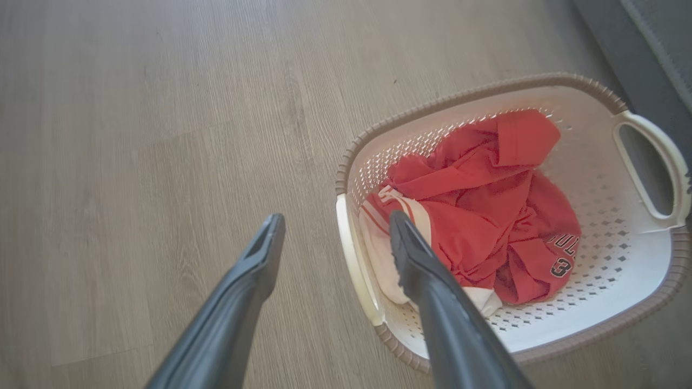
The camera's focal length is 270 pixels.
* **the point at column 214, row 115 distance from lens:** 46.3 centimetres
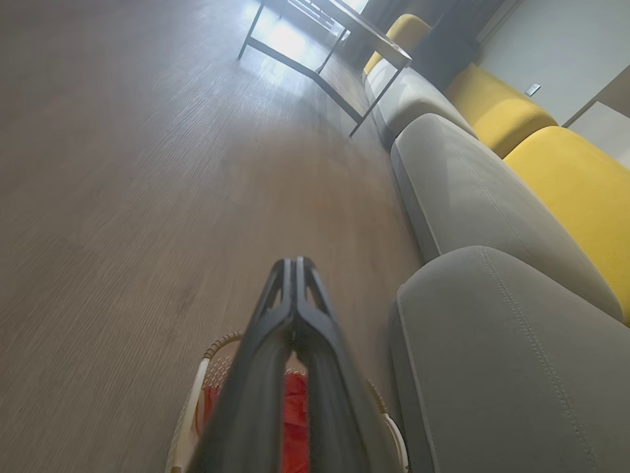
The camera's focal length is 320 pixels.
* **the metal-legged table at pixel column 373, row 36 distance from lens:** 143.6 centimetres
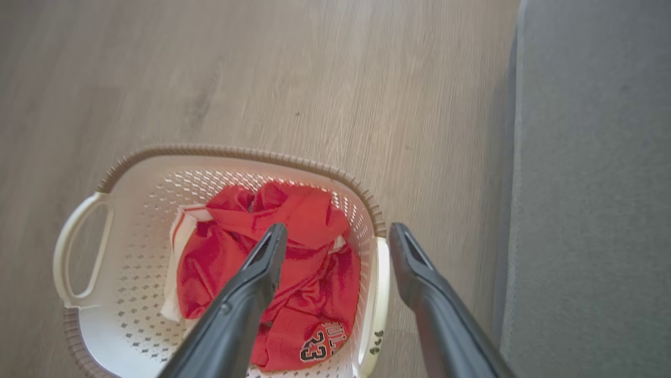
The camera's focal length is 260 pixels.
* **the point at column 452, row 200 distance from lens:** 38.2 centimetres
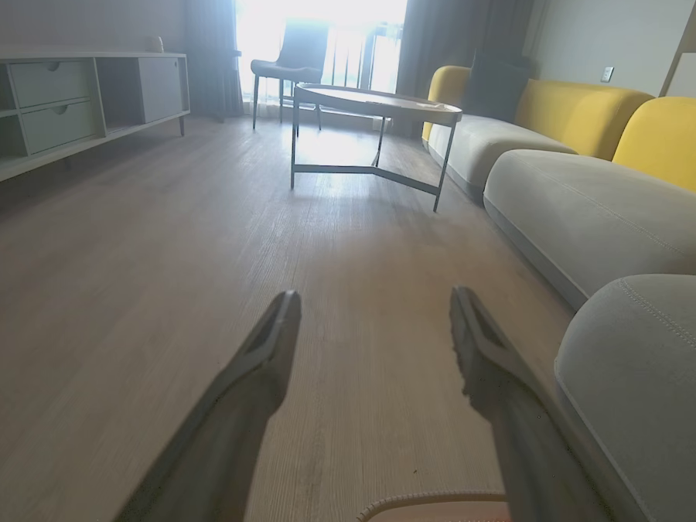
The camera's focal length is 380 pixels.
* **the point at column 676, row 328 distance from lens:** 48.5 centimetres
